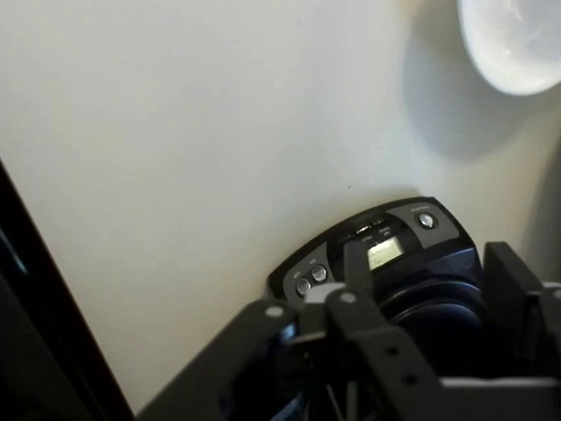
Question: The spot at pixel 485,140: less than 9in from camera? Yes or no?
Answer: No.

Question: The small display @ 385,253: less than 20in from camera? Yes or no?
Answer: Yes.

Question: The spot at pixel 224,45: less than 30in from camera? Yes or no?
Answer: Yes.

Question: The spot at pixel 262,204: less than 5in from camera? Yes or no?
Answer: No.

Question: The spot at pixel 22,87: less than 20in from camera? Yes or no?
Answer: Yes.

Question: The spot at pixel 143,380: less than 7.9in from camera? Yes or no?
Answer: No.

